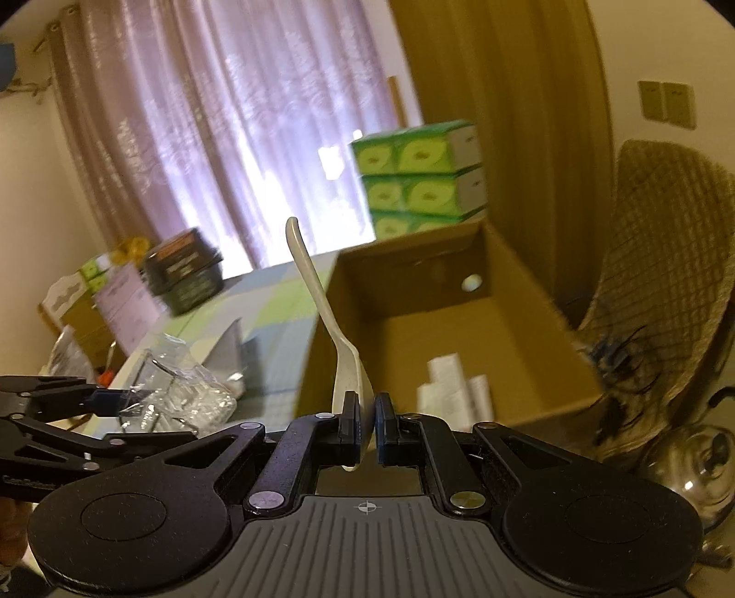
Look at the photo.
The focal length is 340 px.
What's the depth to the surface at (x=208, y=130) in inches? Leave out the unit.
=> 52.9
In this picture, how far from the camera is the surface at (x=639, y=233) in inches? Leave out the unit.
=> 22.3
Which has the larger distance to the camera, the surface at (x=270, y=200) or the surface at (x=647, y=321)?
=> surface at (x=270, y=200)
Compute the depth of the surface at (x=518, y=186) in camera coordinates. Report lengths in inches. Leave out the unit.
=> 28.8
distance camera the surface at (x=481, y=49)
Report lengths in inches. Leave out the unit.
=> 21.8
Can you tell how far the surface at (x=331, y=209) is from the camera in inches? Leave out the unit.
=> 64.6
